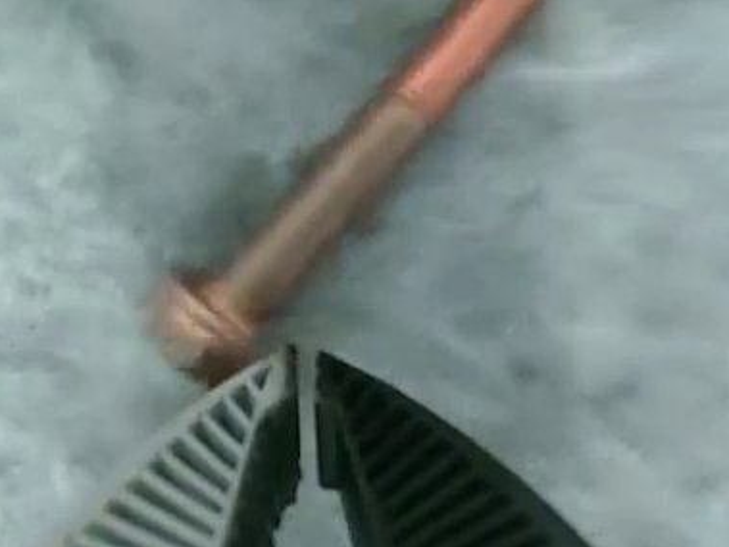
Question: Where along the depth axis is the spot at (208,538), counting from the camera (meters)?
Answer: 0.093 meters

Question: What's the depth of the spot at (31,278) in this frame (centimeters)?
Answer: 13.0 centimeters

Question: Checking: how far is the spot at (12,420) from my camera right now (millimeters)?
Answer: 134 millimeters

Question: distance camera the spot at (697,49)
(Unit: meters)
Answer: 0.121 meters

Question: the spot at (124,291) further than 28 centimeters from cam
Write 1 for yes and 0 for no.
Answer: 0

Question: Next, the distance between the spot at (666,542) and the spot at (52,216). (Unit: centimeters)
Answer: 10.5 centimeters

